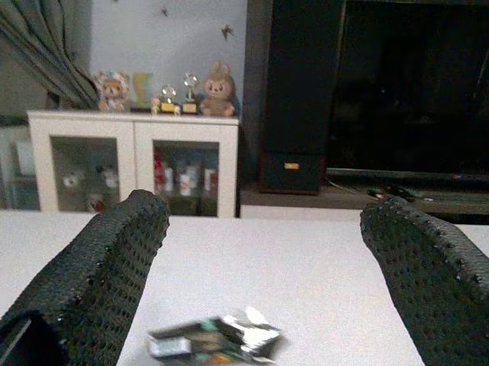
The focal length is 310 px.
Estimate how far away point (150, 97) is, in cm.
122.8
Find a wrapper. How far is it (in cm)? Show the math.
Location: (215, 338)
Edges: (147, 337), (282, 335)
Size in the image = √((282 - 147)² + (337 - 335)²) = 135 px
Actual size ≈ 13.6 cm
Distance from the camera = focal length · actual size / size in the image = 310 · 13.6 / 135 = 31.2 cm
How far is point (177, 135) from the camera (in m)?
1.024
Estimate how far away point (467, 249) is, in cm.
6.8
